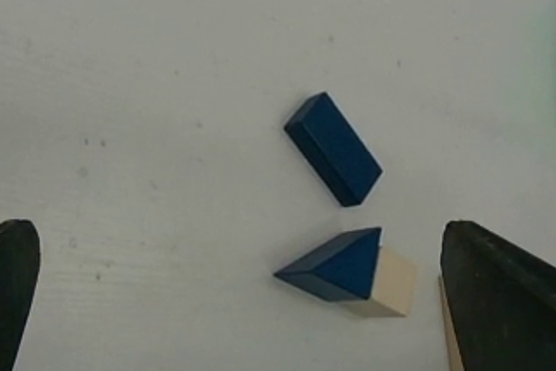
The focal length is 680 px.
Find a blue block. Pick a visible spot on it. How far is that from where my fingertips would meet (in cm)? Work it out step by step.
Where the fingertips would meet: pixel (232, 268), depth ≈ 14.8 cm
Blue block: pixel (318, 130), depth ≈ 35.9 cm
Ahead = object depth - fingertip depth = 35.9 - 14.8 = 21.1 cm
Right of the fingertips ≈ 3.4 cm
Down from the fingertips ≈ -3.9 cm
Distance = √(ahead² + right² + down²) = √(21.1² + 3.4² + (-3.9)²) = 21.7 cm
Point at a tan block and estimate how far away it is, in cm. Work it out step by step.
Position in the image: (394, 273)
Opposite edges: (372, 317), (407, 259)
Apparent size = √((407 - 372)² + (317 - 259)²) = 68 px
True size ≈ 3.6 cm
Depth = focal length · true size / apparent size = 680 · 3.6 / 68 = 36.0 cm
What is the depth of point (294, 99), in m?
0.37
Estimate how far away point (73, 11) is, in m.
0.30
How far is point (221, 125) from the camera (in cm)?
33.8
